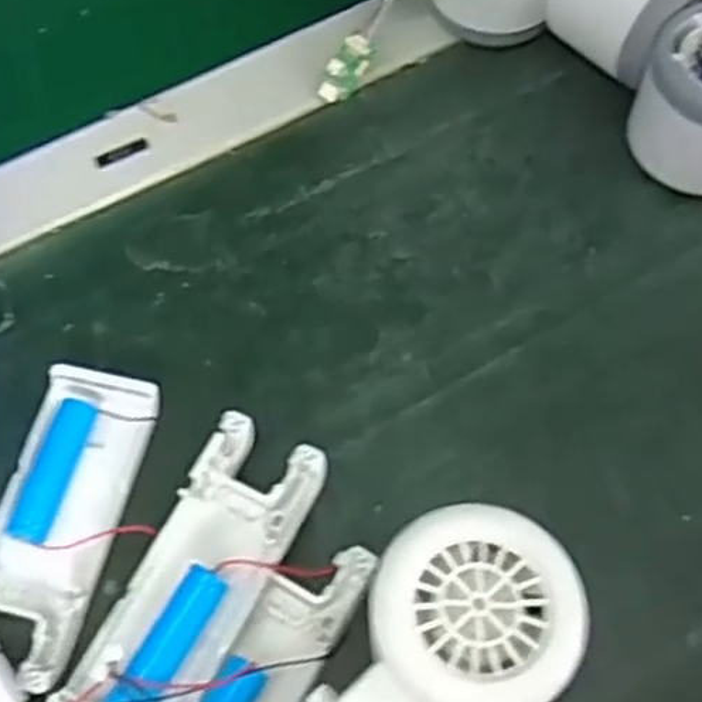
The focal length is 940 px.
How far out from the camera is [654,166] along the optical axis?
1.237 feet

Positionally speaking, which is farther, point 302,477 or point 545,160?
point 545,160

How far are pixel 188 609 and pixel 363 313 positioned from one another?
129mm

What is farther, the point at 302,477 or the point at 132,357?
the point at 132,357

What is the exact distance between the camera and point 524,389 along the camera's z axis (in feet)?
1.120

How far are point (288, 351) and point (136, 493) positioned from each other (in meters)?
0.074

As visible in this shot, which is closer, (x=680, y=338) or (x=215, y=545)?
(x=215, y=545)

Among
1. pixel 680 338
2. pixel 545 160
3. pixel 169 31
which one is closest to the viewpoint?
pixel 680 338

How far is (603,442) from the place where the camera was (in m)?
0.333

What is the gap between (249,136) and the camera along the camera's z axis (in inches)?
15.63

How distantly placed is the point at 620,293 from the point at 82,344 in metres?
0.206

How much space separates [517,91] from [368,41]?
0.068 metres

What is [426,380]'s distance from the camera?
34.5 cm

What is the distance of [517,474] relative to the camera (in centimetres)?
32.8

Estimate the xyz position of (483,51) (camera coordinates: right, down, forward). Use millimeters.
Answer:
(59, -134, 416)

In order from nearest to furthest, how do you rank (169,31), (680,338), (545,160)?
(680,338) < (545,160) < (169,31)

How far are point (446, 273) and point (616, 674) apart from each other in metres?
0.155

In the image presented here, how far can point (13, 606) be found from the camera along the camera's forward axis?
30.6 cm

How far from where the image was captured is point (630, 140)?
15.02 inches

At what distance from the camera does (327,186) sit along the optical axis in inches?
15.17

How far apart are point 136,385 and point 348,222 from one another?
10.8 cm

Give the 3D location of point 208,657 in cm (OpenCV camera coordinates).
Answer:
(-4.4, 9.4, 29.2)

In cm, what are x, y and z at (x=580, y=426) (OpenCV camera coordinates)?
(8.2, 2.7, 33.5)
